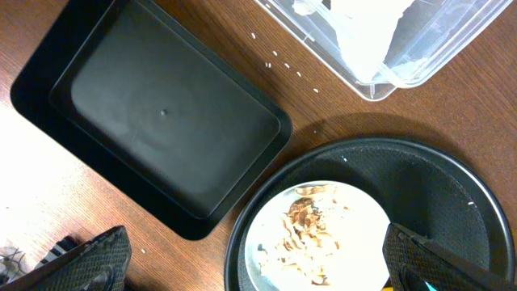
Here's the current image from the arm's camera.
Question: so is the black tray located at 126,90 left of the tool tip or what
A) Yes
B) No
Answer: A) Yes

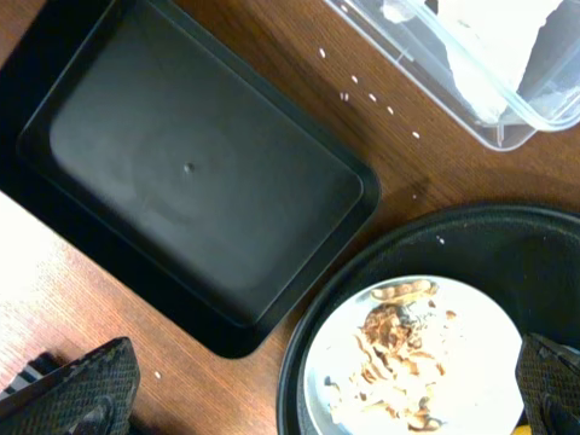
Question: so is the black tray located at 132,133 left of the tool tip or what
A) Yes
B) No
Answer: A) Yes

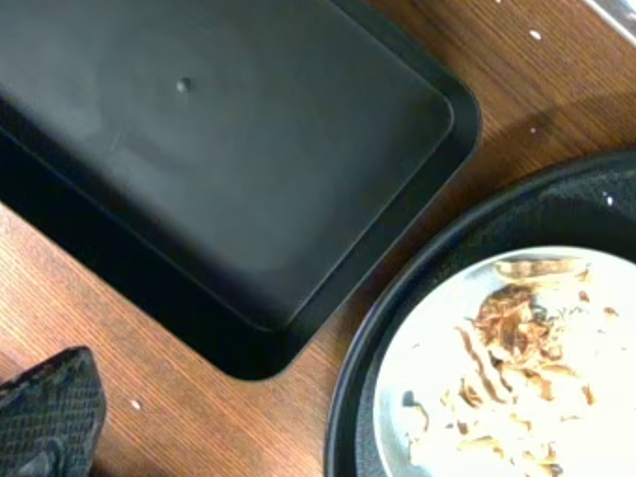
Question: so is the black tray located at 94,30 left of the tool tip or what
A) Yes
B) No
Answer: A) Yes

